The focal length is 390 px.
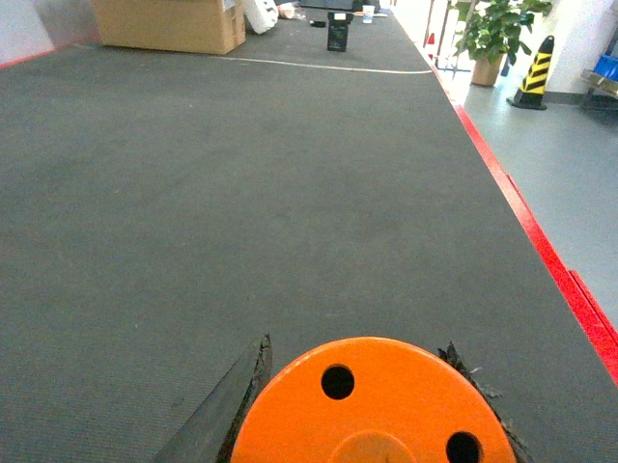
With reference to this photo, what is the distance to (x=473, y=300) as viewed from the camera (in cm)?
43.2

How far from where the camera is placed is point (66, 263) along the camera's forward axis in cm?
45.0

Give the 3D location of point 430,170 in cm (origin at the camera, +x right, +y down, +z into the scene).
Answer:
(21.3, -12.8, 70.8)

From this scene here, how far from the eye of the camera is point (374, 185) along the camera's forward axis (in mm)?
646

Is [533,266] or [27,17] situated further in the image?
[27,17]

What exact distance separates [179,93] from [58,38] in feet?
2.37

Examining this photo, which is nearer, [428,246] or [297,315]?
[297,315]

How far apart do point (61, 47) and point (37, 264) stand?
1.29m

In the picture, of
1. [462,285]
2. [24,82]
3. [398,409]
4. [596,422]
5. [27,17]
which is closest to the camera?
[398,409]

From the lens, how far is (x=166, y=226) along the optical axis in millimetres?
520

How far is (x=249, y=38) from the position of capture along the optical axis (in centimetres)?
168.1

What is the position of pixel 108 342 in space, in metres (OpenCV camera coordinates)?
(-0.193, 0.098, 0.362)

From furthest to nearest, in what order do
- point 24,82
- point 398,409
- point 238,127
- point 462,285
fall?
point 24,82 > point 238,127 > point 462,285 > point 398,409

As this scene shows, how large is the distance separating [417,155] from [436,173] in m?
0.07

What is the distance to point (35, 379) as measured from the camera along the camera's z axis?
328 mm

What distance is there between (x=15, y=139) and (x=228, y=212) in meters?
0.49

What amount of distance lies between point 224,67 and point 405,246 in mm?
1005

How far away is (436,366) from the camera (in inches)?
2.63

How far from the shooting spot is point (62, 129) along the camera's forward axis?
2.530ft

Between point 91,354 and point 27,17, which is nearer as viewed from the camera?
point 91,354

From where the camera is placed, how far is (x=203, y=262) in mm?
462

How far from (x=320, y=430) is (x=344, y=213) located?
20.10 inches

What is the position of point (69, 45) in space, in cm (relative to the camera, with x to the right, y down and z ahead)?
(-88.7, -70.4, 139.4)
